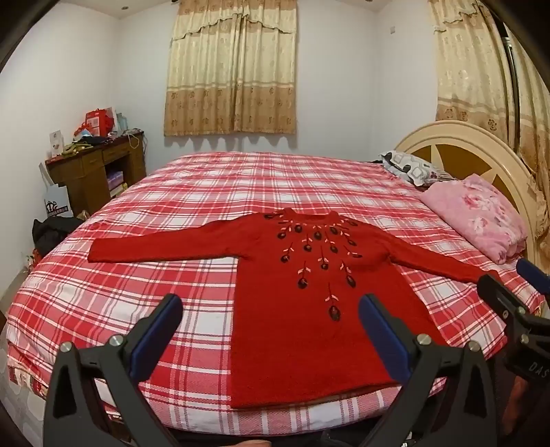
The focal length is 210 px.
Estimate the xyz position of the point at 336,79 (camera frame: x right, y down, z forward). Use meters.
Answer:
(0.768, -1.745, 1.814)

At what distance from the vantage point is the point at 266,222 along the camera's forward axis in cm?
56.3

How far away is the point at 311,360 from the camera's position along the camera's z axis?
0.825 feet

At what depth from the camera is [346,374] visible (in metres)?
0.228

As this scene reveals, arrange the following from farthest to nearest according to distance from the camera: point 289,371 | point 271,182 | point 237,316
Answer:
1. point 271,182
2. point 237,316
3. point 289,371

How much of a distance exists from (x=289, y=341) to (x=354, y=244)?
31.3 cm

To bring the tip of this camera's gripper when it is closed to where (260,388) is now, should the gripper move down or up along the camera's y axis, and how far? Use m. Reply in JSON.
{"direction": "down", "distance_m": 0.162}

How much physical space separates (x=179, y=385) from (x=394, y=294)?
39.7 cm

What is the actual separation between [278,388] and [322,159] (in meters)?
1.521

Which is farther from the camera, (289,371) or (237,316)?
(237,316)

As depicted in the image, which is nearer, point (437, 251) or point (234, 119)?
point (437, 251)

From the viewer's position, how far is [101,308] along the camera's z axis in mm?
275

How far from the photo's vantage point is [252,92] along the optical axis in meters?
1.874

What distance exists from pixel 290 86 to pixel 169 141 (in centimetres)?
153.4

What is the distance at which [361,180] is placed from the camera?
3.394 feet

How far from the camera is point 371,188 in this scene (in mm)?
927

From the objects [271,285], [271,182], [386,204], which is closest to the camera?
[271,285]

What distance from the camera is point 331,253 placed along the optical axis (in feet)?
1.512

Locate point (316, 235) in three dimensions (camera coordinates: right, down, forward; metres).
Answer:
(0.121, 0.002, 0.523)

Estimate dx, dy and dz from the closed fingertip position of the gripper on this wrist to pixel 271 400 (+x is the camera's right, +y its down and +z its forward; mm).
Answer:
(3, 172, 71)

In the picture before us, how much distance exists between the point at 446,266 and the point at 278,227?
1.549ft

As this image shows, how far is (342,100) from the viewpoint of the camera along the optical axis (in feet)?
6.368

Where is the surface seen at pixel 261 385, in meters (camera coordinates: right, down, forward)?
(-0.010, 0.195, 0.220)

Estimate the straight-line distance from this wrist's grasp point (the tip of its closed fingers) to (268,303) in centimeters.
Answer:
22.3

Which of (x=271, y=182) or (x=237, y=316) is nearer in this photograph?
(x=237, y=316)

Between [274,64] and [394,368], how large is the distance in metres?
2.486

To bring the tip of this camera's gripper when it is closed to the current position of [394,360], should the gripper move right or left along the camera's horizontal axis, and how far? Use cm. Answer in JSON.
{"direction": "right", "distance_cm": 5.2}
